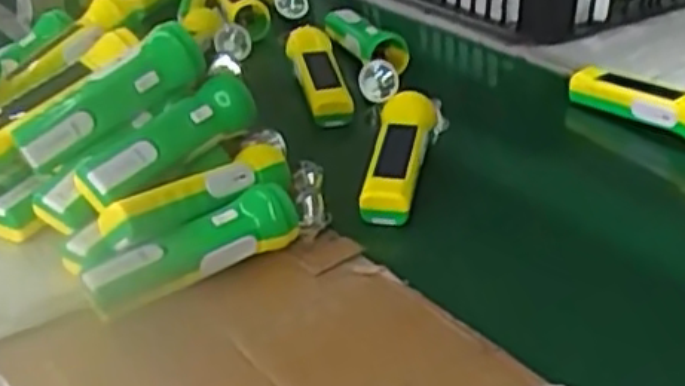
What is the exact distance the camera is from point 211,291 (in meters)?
0.640

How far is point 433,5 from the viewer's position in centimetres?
117.3

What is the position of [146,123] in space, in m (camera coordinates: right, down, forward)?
(-0.155, -0.054, 0.680)

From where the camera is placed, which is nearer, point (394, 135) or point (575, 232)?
point (394, 135)

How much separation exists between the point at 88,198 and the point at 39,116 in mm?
76

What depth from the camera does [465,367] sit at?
54.4 cm

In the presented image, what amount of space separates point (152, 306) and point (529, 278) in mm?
419

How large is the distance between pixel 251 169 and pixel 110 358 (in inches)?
7.64

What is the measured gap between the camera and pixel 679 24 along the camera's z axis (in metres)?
1.091

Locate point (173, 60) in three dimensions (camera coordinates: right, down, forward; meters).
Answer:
(-0.138, -0.108, 0.703)

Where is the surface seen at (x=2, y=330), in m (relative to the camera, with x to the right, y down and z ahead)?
(-0.236, 0.095, 0.594)

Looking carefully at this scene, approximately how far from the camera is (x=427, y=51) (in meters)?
1.171

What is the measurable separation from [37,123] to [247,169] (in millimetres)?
163

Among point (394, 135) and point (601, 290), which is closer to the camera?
point (394, 135)

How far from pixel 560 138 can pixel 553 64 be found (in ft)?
0.400

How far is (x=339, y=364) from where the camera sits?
0.568 metres

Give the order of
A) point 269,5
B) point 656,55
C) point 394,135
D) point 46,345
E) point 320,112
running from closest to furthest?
point 46,345, point 394,135, point 320,112, point 656,55, point 269,5

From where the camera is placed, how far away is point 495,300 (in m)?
0.857

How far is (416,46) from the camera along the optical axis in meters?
1.174

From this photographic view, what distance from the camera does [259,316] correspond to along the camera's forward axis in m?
0.612

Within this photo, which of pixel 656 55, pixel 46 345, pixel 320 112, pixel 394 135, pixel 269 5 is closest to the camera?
pixel 46 345

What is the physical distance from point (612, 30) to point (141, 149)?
0.669 metres
